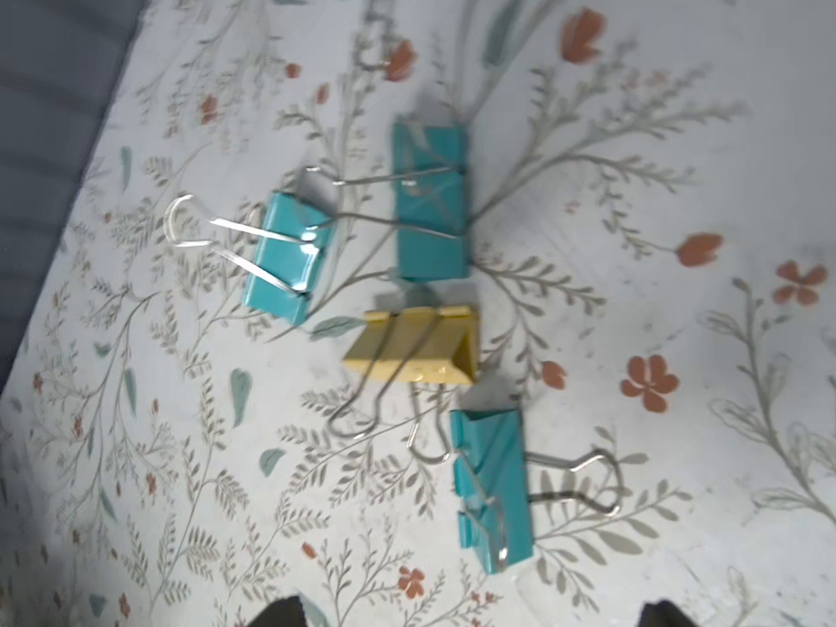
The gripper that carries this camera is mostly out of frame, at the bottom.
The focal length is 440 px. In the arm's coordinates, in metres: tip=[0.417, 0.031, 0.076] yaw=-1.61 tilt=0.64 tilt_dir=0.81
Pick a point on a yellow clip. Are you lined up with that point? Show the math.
Yellow clip: at (417, 354)
Going straight down, the gripper lands at: (572, 516)
Error right in the image ≈ -0.051 m
Error up in the image ≈ 0.053 m
Image right, in the arm's axes = (cos(yaw), sin(yaw)) = (cos(-1.61), sin(-1.61)) = (-0.039, -0.999)
Image up, in the arm's axes = (-sin(yaw), cos(yaw)) = (0.999, -0.039)
Move = error right * image right + error up * image up = -0.051 * (-0.039, -0.999) + 0.053 * (0.999, -0.039) = (0.055, 0.049) m
Target = tip + move = (0.417, 0.031) + (0.055, 0.049) = (0.472, 0.080) m
Distance to move = sqrt(0.055^2 + 0.049^2) = 0.074 m
Lined up (within 0.02 m)? 0.074 >= 0.02, so no
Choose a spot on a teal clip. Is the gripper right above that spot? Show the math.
Teal clip: at (487, 488)
Going straight down, the gripper lands at: (572, 516)
Error right in the image ≈ -0.025 m
Error up in the image ≈ 0.011 m
Image right, in the arm's axes = (cos(yaw), sin(yaw)) = (cos(-1.61), sin(-1.61)) = (-0.039, -0.999)
Image up, in the arm's axes = (-sin(yaw), cos(yaw)) = (0.999, -0.039)
Move = error right * image right + error up * image up = -0.025 * (-0.039, -0.999) + 0.011 * (0.999, -0.039) = (0.012, 0.025) m
Target = tip + move = (0.417, 0.031) + (0.012, 0.025) = (0.429, 0.056) m
Distance to move = sqrt(0.012^2 + 0.025^2) = 0.028 m
Lined up (within 0.02 m)? 0.028 >= 0.02, so no
